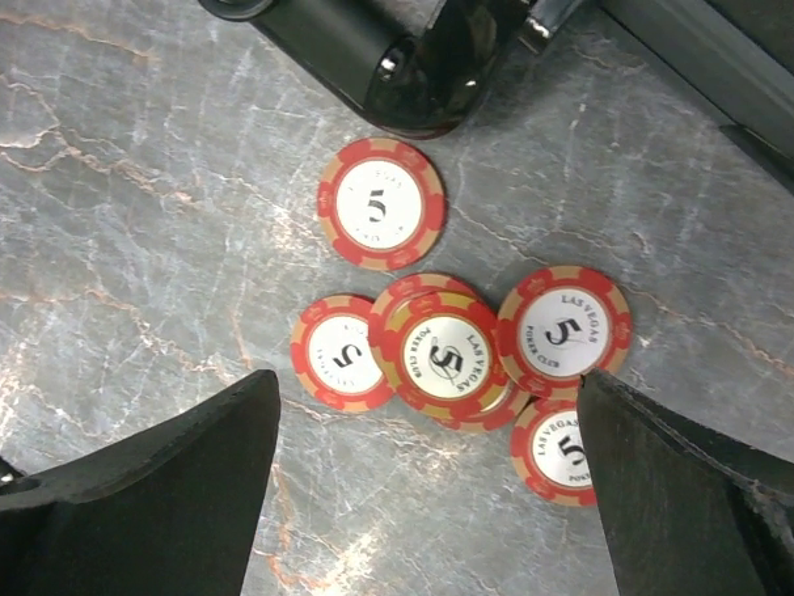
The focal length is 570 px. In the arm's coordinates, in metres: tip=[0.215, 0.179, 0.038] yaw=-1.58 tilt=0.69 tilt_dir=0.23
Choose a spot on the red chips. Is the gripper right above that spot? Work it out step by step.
Red chips: at (444, 354)
Where the gripper would land: (442, 356)
Gap right in the image ≈ 0.001 m
Gap up in the image ≈ 0.000 m
Image right, in the arm's axes = (cos(yaw), sin(yaw)) = (cos(-1.58), sin(-1.58)) = (-0.009, -1.000)
Image up, in the arm's axes = (-sin(yaw), cos(yaw)) = (1.000, -0.009)
Move = gap right · image right + gap up · image up = 0.001 · (-0.009, -1.000) + 0.000 · (1.000, -0.009) = (0.000, -0.001) m
New position = tip + move = (0.215, 0.179) + (0.000, -0.001) = (0.215, 0.178) m
Length of the move = √(0.000² + (-0.001)²) = 0.001 m
Lined up (within 0.02 m)? 0.001 < 0.02, so yes
